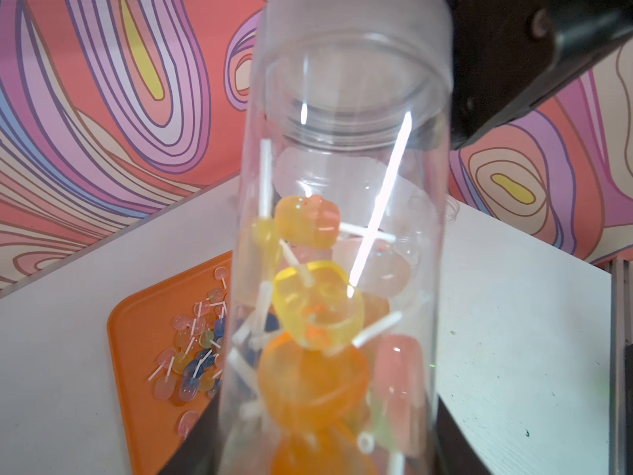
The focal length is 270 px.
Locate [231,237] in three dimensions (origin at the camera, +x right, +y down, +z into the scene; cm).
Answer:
(-15.9, -0.1, 48.6)

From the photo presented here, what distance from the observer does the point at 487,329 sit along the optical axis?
0.414 metres

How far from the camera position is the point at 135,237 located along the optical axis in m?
0.465

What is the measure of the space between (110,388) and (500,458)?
0.455 m

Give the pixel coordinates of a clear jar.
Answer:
(355, 103)

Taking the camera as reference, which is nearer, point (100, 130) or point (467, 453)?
point (467, 453)

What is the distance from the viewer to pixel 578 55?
2.72 inches

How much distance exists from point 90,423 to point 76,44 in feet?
1.486

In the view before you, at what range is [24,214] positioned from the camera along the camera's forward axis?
37.6cm

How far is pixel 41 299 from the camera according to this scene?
0.372 metres

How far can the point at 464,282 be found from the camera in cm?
47.2

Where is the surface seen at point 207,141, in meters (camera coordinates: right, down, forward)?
(-0.237, -0.196, 0.562)

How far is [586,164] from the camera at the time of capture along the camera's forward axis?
20.16 inches

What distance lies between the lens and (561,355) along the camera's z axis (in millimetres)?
399

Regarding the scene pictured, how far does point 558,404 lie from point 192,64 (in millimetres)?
738

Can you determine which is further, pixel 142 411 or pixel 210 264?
pixel 210 264

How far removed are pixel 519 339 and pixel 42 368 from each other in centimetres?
64.4

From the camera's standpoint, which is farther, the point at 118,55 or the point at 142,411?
the point at 118,55
